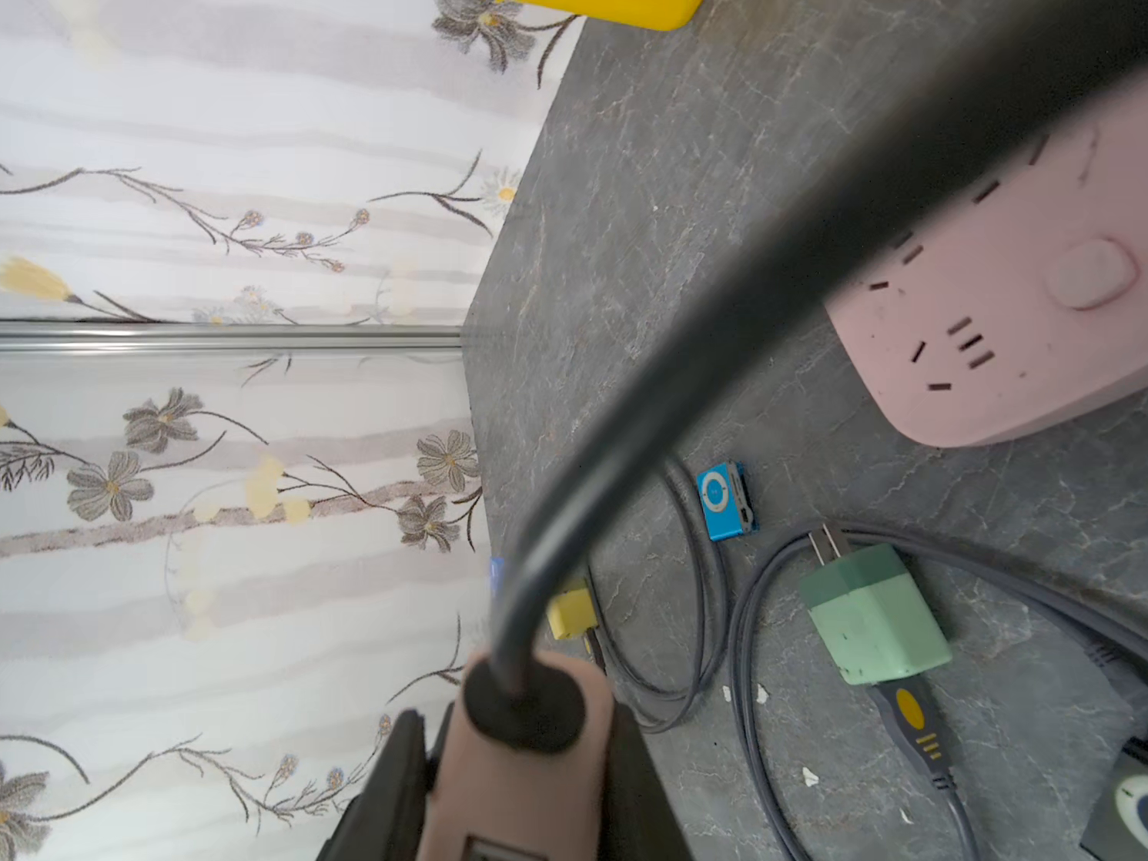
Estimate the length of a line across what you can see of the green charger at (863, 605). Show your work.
Physical span ≈ 4.2 cm
Edges: (817, 629), (912, 580)
Apparent span = sqrt((912 - 817)^2 + (629 - 580)^2) = 107 px
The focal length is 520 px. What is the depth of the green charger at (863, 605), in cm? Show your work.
Depth = focal length * physical span / apparent span = 520 * 4.2 / 107 = 20.4 cm
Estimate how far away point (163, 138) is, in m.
0.53
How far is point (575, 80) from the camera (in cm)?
45.7
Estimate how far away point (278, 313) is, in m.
0.81
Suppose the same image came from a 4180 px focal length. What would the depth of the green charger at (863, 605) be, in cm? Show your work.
Depth = focal length * physical span / apparent span = 4180 * 4.2 / 107 = 164.1 cm
